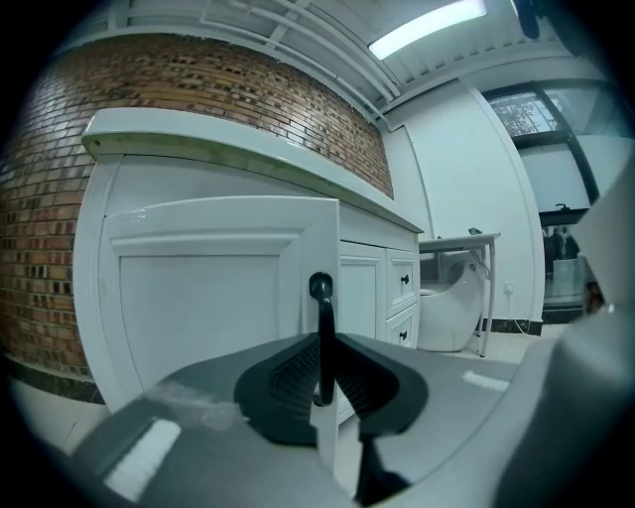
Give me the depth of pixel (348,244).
327 millimetres

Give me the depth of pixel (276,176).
220 millimetres

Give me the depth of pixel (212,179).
166 millimetres

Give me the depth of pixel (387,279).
438 millimetres

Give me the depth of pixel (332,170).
257 millimetres

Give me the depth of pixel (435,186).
1241 millimetres

